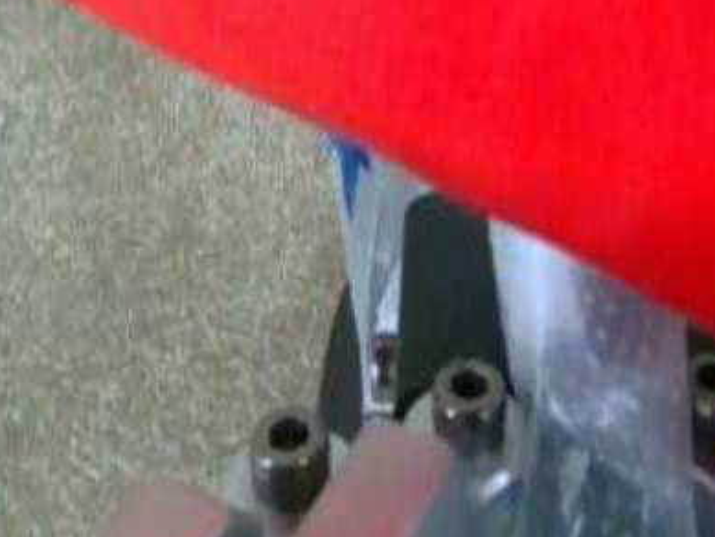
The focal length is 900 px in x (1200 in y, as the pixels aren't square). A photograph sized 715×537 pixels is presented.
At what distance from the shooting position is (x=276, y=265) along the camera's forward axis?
0.44 m

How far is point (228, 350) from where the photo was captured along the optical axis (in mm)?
426

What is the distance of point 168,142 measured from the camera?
44.4cm

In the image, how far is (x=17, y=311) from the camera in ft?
1.38

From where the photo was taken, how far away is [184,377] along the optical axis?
42.2cm

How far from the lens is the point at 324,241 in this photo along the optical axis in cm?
44.0

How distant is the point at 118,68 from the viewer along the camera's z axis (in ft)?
1.47
